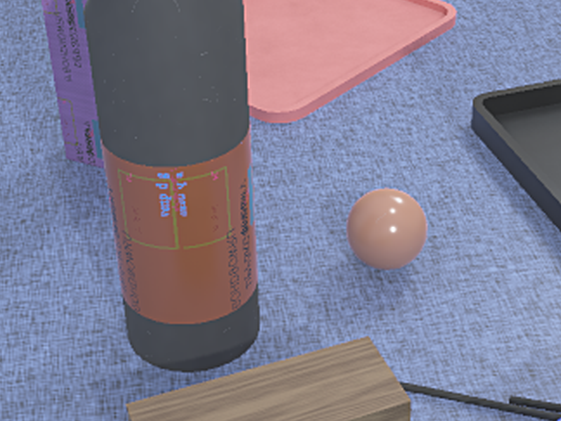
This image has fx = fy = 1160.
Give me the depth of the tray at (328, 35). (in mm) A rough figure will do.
1103 mm from the camera.
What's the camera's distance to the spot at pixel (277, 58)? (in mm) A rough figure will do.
That's 1068 mm.
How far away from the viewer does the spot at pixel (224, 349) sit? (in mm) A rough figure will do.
Looks like 731 mm.
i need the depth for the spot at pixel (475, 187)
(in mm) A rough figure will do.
892 mm from the camera.
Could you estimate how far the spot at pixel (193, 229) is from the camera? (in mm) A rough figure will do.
671 mm, roughly.
